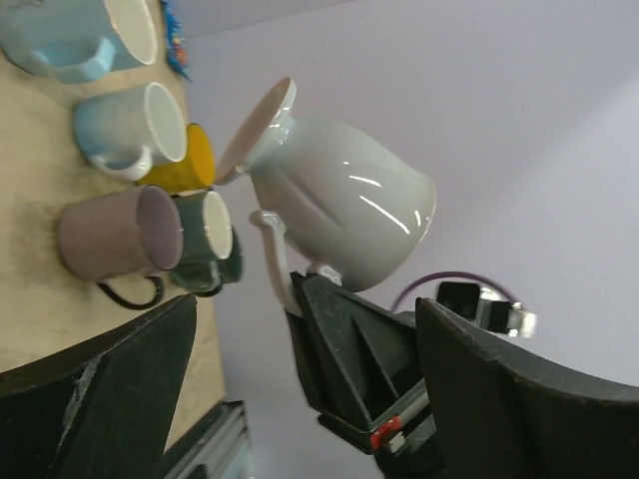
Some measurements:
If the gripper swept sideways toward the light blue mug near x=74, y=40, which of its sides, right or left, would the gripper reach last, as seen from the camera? left
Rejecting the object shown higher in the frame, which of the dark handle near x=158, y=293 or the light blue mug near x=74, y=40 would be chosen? the dark handle
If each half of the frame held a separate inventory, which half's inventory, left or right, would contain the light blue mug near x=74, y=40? left
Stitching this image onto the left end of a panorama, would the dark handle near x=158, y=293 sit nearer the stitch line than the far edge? no
